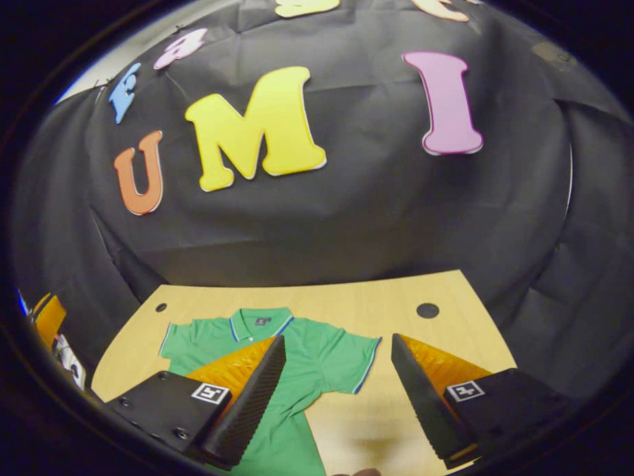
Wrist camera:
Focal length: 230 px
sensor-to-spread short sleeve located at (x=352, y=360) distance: 36.0 centimetres
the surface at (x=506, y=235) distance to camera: 43.4 centimetres
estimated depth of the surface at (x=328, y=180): 47.2 centimetres
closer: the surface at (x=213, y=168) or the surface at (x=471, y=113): The surface at (x=471, y=113)
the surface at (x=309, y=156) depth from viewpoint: 45.4 centimetres
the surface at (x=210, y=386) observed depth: 6.5 centimetres
